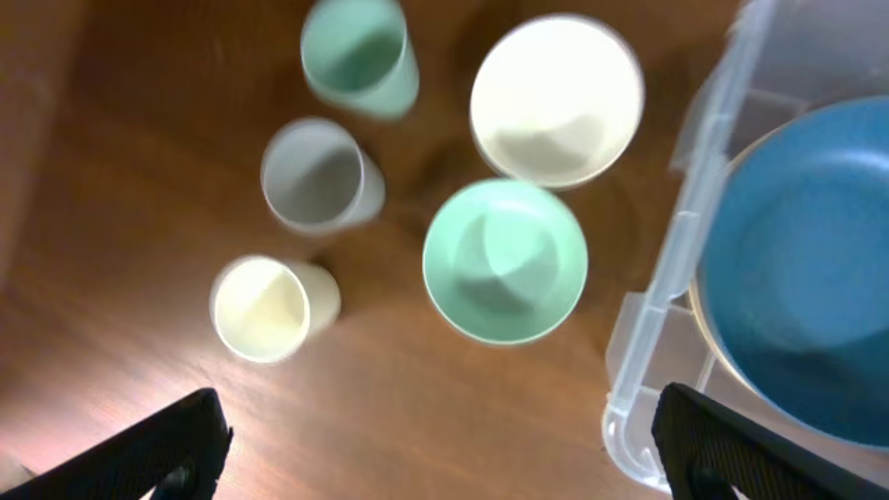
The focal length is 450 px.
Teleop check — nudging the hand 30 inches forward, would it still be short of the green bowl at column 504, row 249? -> No
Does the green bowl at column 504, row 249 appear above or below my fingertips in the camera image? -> Above
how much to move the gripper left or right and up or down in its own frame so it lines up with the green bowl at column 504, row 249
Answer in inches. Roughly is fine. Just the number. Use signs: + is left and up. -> (-2, -4)
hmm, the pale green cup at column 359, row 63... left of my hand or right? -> left
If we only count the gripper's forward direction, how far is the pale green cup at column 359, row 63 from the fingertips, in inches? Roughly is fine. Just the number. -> 13
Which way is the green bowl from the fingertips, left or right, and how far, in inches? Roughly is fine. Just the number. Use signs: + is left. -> -2
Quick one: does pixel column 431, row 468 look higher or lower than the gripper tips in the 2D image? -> Lower
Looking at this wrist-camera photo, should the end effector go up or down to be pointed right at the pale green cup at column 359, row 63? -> up
